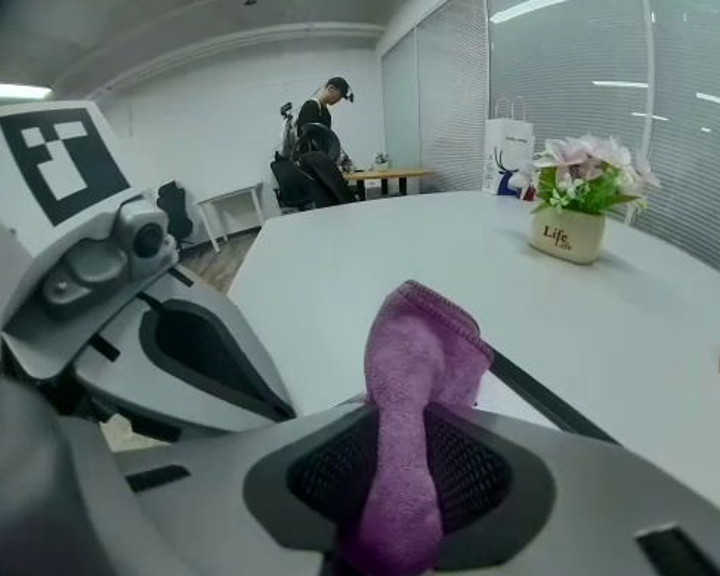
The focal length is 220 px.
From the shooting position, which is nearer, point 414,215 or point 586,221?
point 586,221

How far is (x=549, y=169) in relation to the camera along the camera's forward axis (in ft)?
0.728

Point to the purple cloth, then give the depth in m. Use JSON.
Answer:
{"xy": [413, 413], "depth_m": 0.097}

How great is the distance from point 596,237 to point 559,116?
4.395 feet

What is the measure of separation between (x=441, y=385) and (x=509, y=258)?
0.261 meters

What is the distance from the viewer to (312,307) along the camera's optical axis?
242mm

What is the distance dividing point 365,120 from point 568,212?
3800 mm

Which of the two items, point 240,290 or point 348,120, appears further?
point 348,120

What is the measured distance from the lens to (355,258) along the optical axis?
33.8 centimetres

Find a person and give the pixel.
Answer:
(320, 116)

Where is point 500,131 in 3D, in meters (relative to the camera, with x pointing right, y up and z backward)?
(0.476, 0.578, -0.612)

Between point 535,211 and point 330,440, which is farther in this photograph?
point 535,211

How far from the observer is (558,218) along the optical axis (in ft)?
0.806

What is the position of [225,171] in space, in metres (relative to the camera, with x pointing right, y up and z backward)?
(-2.176, 1.828, -3.193)

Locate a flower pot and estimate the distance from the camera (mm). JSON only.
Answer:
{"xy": [574, 234], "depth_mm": 232}

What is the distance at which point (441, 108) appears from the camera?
187.1 cm

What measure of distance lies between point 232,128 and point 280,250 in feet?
12.973

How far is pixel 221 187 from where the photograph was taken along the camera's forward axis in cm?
327.9

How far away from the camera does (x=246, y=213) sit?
3565 mm

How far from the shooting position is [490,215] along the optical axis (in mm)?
478
